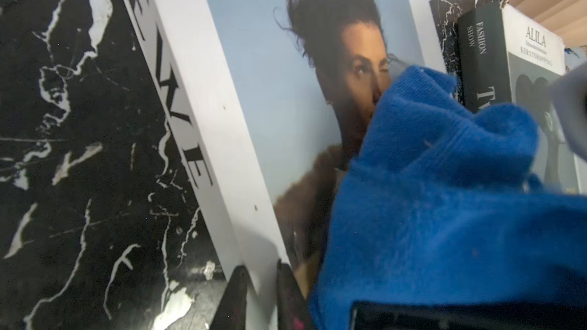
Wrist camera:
Is the white LOEWE book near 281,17 left or right of the gripper, and by how much in cm? -> right by 0.8 cm
i need the depth for the white LOEWE book
Measure in cm. -> approx. 11.6 cm
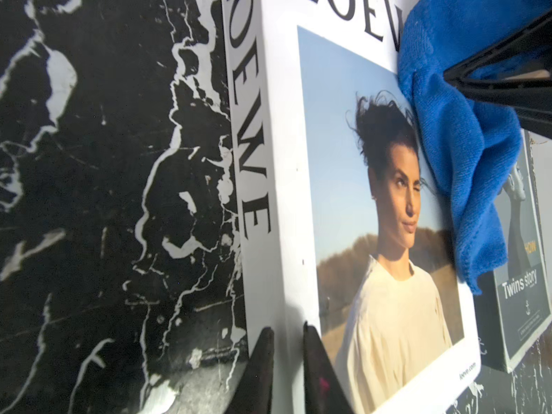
Is the blue cloth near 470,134 left or right of the gripper, and by how much in cm? -> right by 11.9 cm
i need the depth for the blue cloth
Measure in cm. -> approx. 15.6 cm
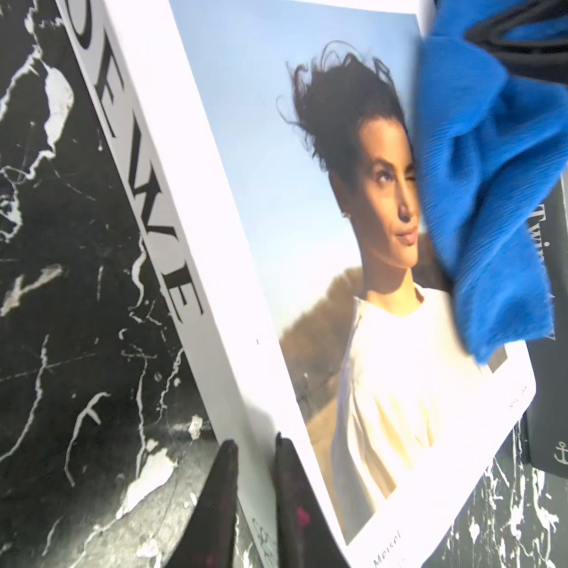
Is the blue cloth near 499,133 left or right of the gripper, and by how much in cm? -> right by 11.6 cm
i need the depth for the blue cloth near 499,133
Measure in cm. -> approx. 15.3 cm
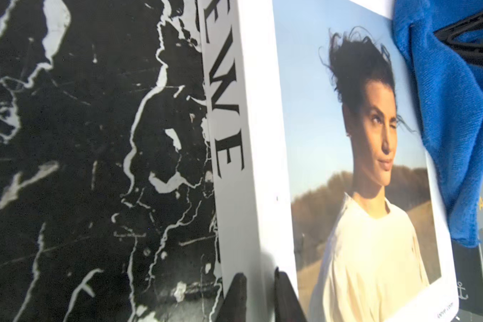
Is the white LOEWE book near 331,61 left or right of the gripper, and by how much in cm? -> right by 3.9 cm
i need the depth for the white LOEWE book
Measure in cm. -> approx. 13.8 cm
